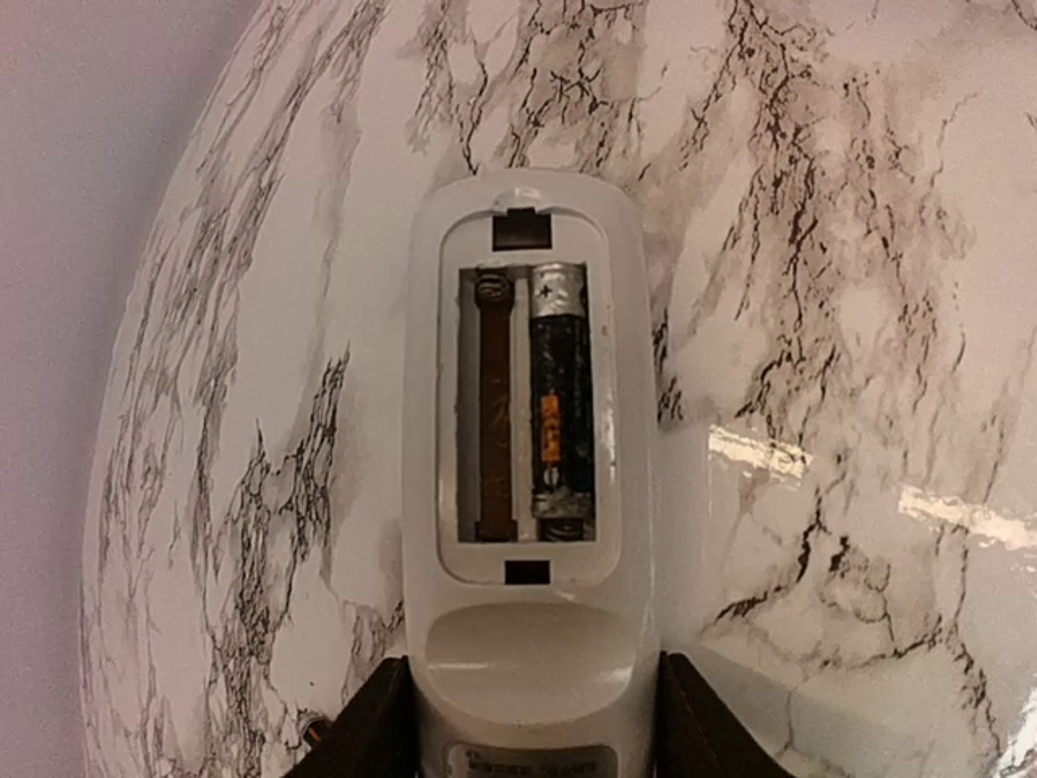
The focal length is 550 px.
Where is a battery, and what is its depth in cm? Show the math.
Position in the image: (559, 328)
Edge pixels: (560, 263), (563, 540)
Size in the image = √((563 - 560)² + (540 - 263)²) = 277 px
Real size ≈ 4.5 cm
Distance from the camera = focal length × real size / size in the image = 550 × 4.5 / 277 = 8.9 cm
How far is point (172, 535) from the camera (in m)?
0.230
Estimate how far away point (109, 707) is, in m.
0.285
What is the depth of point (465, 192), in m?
0.094
